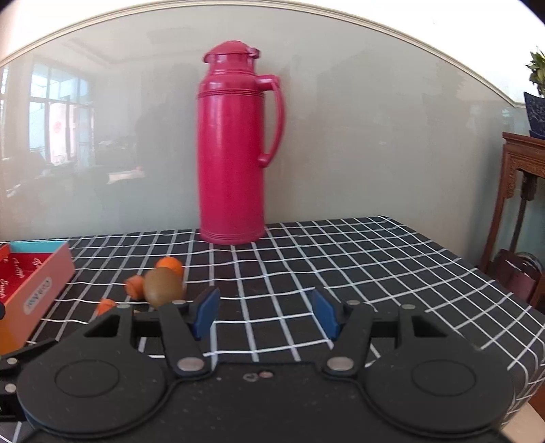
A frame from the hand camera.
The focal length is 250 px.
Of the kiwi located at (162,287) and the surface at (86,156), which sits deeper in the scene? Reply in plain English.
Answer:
Of the kiwi located at (162,287) and the surface at (86,156), the one farther from the camera is the surface at (86,156).
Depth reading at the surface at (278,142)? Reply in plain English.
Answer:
The surface at (278,142) appears at a camera distance of 420 mm.
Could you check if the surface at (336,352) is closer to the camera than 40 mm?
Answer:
Nope.
